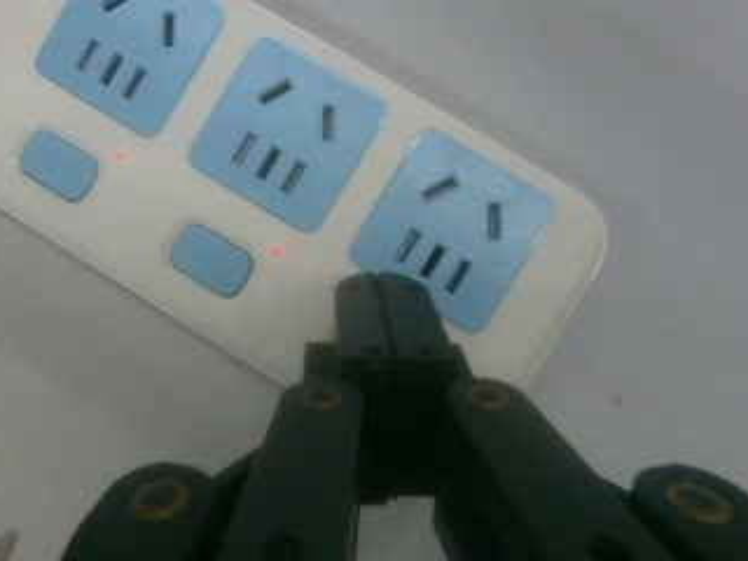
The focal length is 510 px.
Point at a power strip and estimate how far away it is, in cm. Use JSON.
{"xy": [227, 164], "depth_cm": 11.3}
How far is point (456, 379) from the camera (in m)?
0.076
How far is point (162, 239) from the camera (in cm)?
11.4
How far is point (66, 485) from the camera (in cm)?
14.5
